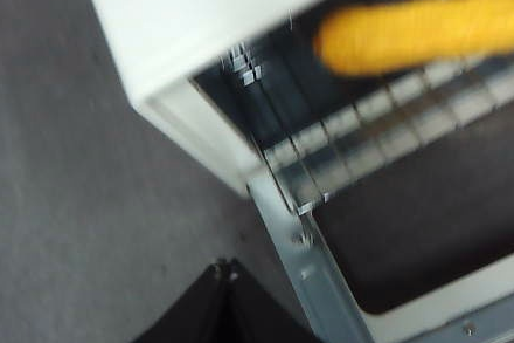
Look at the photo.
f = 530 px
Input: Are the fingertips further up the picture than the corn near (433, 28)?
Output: No
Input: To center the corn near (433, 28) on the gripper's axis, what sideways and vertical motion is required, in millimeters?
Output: Right by 113 millimeters and up by 41 millimeters
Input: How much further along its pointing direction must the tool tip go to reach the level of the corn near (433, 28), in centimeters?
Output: 19.6 centimeters
